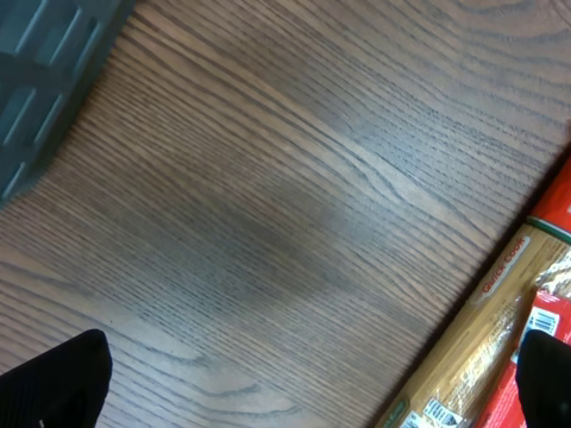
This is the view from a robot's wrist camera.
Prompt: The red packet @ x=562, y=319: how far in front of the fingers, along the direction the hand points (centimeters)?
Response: Approximately 9.0 centimeters.

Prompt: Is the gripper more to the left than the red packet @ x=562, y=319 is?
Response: Yes.

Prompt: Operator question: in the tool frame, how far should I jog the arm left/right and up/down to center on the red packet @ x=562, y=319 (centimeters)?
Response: Right 13.7 centimeters and down 6.9 centimeters.

